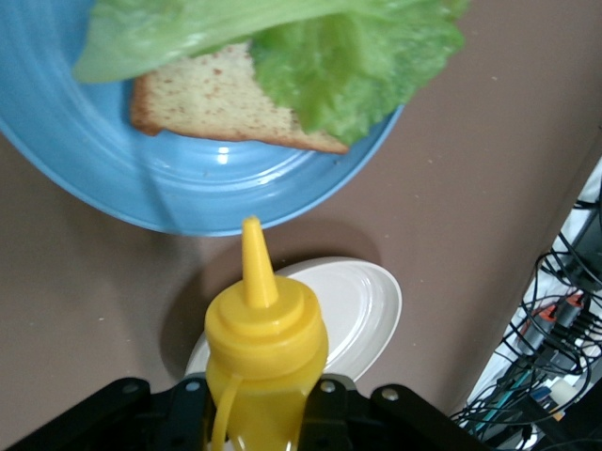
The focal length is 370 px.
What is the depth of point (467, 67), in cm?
25.4
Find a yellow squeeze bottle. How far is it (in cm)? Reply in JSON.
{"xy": [264, 324], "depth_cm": 10.6}
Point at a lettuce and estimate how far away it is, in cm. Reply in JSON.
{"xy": [341, 61], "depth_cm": 15.1}
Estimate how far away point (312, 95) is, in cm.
16.6
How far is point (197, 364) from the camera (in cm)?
25.4
